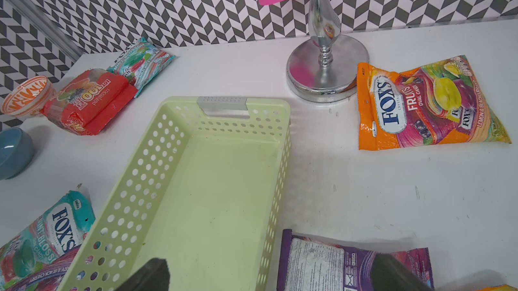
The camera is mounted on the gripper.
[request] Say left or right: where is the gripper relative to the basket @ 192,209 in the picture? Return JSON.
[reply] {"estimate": "right"}
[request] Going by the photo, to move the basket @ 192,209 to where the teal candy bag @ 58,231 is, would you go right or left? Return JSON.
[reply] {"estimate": "left"}
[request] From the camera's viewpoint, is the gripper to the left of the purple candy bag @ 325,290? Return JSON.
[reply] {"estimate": true}
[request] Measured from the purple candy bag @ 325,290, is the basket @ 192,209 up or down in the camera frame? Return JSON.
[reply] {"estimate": "up"}
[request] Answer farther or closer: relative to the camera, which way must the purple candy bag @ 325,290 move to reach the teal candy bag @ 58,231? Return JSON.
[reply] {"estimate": "farther"}
